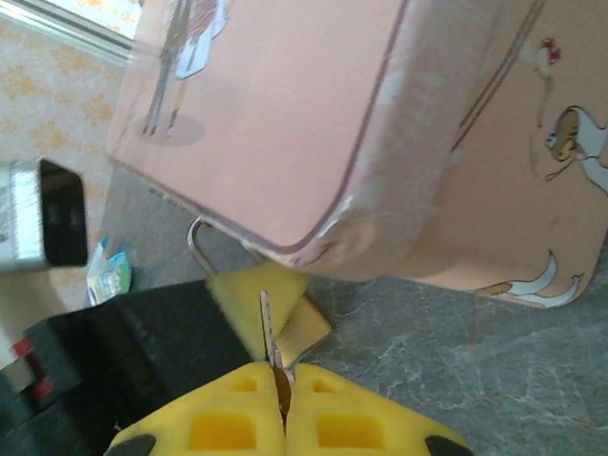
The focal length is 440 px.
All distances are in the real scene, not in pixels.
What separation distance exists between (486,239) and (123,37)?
31.94 inches

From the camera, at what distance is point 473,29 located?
0.073m

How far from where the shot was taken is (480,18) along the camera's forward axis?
0.073 m

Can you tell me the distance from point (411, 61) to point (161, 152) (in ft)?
0.342

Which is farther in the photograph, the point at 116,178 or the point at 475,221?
the point at 116,178

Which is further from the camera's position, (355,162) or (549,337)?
(549,337)

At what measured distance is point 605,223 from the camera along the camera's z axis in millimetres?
112

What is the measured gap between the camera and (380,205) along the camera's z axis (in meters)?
0.072

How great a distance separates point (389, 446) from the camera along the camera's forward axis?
6.4 centimetres

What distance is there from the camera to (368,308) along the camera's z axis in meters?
0.175

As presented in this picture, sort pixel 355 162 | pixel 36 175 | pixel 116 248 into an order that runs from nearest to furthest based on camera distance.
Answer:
pixel 355 162 → pixel 36 175 → pixel 116 248

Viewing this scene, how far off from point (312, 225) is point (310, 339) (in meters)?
0.125

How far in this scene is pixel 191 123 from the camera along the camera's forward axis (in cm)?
13.3

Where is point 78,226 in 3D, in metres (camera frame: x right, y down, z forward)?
(-0.099, 0.000, 0.188)

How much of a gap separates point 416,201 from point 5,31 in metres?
0.819

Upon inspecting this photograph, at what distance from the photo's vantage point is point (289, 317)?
186 mm

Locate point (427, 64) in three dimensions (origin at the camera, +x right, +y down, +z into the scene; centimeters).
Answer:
(2.0, -2.6, 7.0)

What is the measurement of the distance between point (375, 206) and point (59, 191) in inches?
6.00

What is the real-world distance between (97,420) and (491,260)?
0.416 feet

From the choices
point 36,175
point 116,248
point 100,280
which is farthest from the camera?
point 116,248

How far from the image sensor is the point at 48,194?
166 mm

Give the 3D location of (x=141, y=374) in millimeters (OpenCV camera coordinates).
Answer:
(-58, 52, 153)
